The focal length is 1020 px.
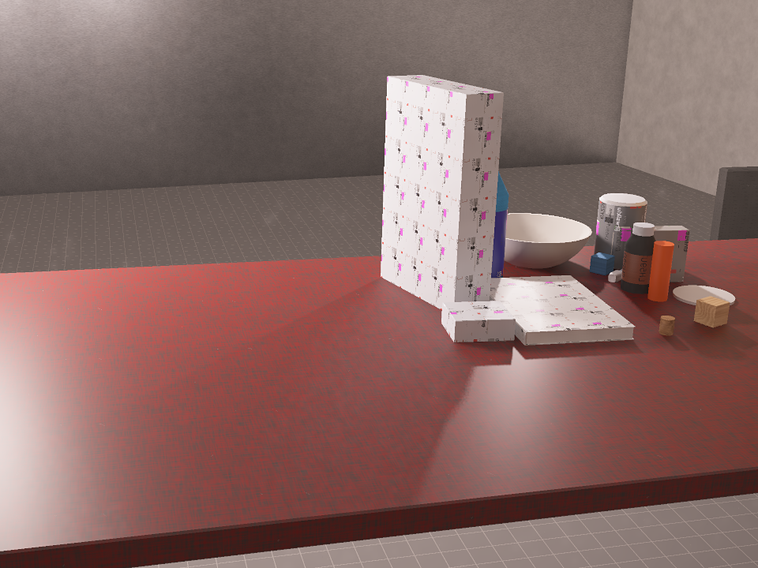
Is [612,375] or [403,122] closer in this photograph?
[612,375]

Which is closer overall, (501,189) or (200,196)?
(501,189)

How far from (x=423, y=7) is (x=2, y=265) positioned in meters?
2.491

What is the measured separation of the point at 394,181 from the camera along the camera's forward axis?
4.802 feet

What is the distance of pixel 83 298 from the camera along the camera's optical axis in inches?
55.21

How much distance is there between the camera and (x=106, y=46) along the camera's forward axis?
4550mm

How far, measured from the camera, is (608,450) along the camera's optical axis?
3.349 feet

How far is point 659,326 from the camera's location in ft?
4.408

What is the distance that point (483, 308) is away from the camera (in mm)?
1324

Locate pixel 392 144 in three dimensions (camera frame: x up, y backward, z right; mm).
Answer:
(199, -1456, 19)

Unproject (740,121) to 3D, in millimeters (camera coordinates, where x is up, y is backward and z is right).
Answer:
(771, -4825, 1708)

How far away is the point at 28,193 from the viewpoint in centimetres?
461.4

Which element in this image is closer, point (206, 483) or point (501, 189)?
point (206, 483)

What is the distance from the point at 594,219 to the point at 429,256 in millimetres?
3226

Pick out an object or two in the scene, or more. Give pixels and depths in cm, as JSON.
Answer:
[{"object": "box", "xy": [478, 321], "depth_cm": 128.4}, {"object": "cylinder", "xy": [666, 325], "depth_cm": 133.3}]

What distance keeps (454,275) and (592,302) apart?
199 millimetres

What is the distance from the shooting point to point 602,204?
1.590 m

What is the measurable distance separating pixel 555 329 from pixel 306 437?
410 mm
